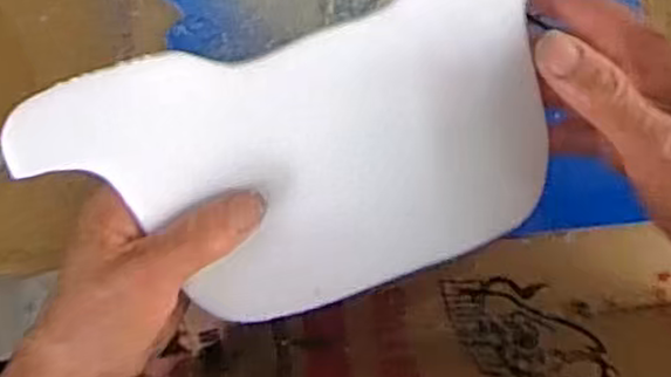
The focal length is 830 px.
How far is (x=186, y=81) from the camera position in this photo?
0.34 m

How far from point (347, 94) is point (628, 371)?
28.3 cm

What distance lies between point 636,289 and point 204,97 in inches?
14.36

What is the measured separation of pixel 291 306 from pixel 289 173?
0.208 ft

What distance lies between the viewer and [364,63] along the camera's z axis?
360 mm

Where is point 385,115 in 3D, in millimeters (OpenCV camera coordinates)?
(22, -33, 367)

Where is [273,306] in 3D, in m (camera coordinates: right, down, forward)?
(-0.029, 0.054, 0.382)

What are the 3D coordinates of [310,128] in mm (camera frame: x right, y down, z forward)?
(-11, -26, 359)

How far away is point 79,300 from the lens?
1.139 feet

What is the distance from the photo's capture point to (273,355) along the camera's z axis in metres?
0.57

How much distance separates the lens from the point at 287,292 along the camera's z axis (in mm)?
381

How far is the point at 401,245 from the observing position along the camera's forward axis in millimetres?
383

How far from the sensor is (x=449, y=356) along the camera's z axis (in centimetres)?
55.1

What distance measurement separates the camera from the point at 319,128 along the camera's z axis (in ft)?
1.18

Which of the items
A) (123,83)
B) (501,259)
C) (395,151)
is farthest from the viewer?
(501,259)

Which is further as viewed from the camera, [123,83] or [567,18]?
[567,18]

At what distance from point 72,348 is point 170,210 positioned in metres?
0.07

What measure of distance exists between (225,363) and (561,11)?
0.33 m

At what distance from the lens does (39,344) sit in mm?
353

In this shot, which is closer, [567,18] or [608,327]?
[567,18]

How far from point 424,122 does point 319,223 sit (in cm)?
6.6

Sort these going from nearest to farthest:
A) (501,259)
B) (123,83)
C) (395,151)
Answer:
1. (123,83)
2. (395,151)
3. (501,259)

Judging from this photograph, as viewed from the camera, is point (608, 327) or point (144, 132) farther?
point (608, 327)
